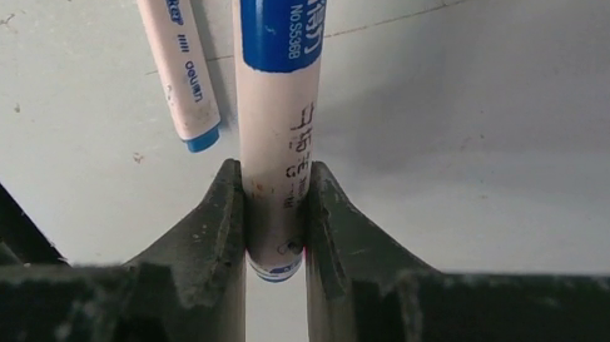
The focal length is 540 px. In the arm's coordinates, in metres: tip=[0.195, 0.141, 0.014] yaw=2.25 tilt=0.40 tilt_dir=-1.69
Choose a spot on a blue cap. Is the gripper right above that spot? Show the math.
Blue cap: pixel (199, 142)
Going straight down, the gripper lands at: (288, 144)
Gap right in the picture ≈ -0.022 m
Gap up in the picture ≈ 0.004 m
Picture right, in the arm's axes = (cos(yaw), sin(yaw)) = (cos(2.25), sin(2.25)) = (-0.628, 0.778)
Picture up, in the arm's axes = (-sin(yaw), cos(yaw)) = (-0.778, -0.628)
Move = gap right × picture right + gap up × picture up = -0.022 × (-0.628, 0.778) + 0.004 × (-0.778, -0.628) = (0.011, -0.020) m
New position = tip + move = (0.195, 0.141) + (0.011, -0.020) = (0.206, 0.121) m
Length of the move = √(0.011² + (-0.020)²) = 0.023 m
Lined up (within 0.02 m)? 0.023 ≥ 0.02, so no
